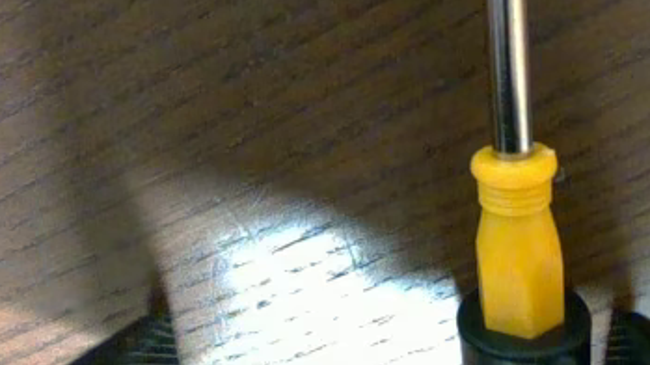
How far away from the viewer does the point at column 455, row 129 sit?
81 mm
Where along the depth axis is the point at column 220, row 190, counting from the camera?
89 mm
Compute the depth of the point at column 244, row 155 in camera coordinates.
86 mm
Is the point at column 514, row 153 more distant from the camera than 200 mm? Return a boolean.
false
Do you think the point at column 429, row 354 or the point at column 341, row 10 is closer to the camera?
the point at column 341, row 10
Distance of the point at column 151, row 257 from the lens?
96 mm
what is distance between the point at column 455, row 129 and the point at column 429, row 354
39 mm
